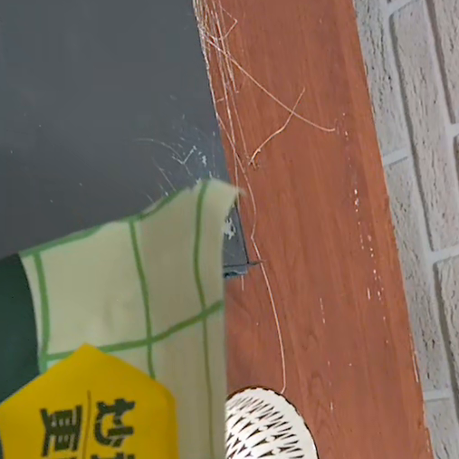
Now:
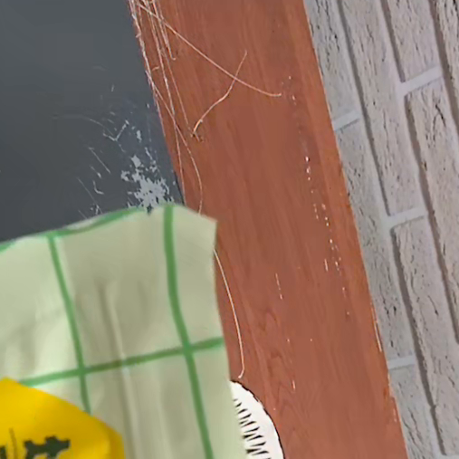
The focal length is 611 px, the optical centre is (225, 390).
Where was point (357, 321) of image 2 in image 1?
[395, 351]
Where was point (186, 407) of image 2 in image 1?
moved
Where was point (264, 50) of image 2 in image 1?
[321, 87]
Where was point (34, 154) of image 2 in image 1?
[112, 172]
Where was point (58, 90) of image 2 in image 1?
[135, 115]
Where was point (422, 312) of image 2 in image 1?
out of view
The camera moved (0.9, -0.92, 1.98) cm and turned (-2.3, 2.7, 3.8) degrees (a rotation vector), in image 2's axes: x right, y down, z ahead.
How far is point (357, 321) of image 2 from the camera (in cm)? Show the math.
In image 1: (395, 351)
Lens distortion: small, but non-square pixels can throw off triangulation
Estimated depth ≈ 61.2 cm
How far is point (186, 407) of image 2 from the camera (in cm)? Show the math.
In image 1: it moved, so can't triangulate
Estimated depth ≈ 9.5 cm
